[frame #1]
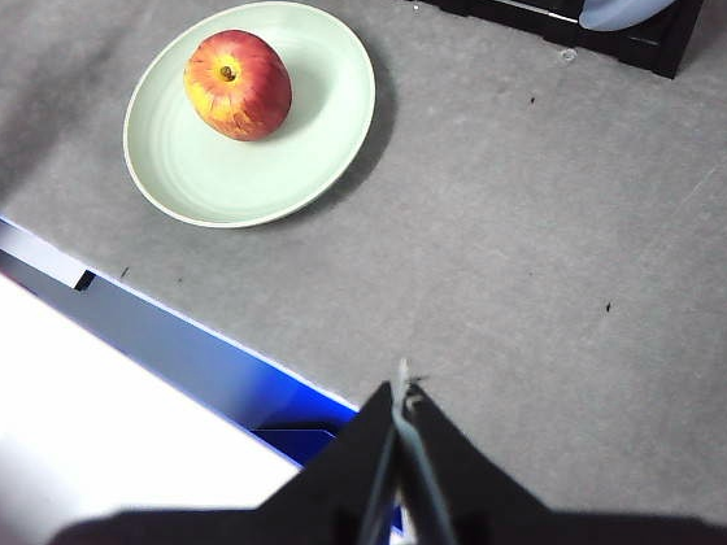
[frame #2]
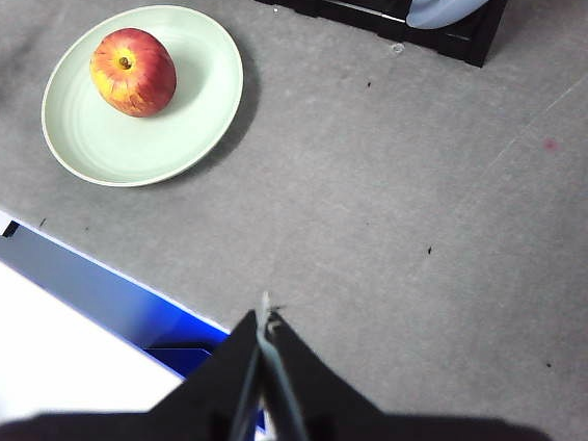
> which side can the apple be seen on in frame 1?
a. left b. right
a
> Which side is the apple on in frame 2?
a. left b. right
a
